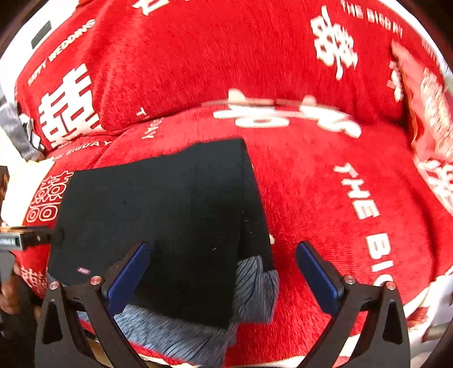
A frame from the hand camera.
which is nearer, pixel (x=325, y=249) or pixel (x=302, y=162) pixel (x=325, y=249)
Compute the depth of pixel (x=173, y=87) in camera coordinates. 36.2 cm
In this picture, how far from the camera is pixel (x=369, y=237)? 16.4 cm
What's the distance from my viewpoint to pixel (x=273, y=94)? 37.9 cm
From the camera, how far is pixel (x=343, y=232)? 17.8 cm
